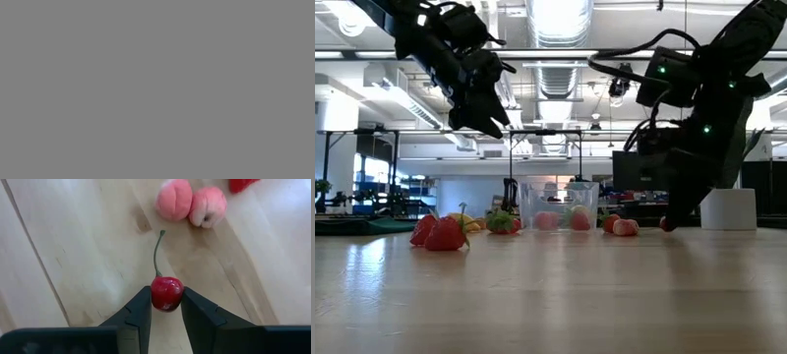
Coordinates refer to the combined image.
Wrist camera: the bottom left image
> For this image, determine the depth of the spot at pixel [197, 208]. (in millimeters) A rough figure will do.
107 millimeters.
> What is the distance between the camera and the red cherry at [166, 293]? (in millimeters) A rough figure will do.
94 millimeters.
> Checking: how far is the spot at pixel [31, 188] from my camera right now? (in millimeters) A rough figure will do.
121 millimeters.
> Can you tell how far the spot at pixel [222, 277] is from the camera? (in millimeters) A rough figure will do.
122 millimeters.
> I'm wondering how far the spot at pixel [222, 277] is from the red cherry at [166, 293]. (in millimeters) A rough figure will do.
54 millimeters.
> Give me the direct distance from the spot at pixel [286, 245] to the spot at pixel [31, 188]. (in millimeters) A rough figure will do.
206 millimeters.
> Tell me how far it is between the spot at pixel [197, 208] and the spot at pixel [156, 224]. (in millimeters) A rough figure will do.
33 millimeters.
